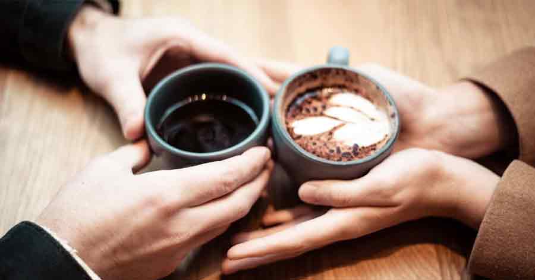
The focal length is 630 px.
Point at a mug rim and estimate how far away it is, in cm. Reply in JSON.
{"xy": [198, 68], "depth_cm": 44.1}
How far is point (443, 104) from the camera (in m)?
0.503
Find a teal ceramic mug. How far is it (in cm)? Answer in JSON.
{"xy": [325, 79], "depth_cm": 45.9}
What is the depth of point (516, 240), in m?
0.407
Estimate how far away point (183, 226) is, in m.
0.397
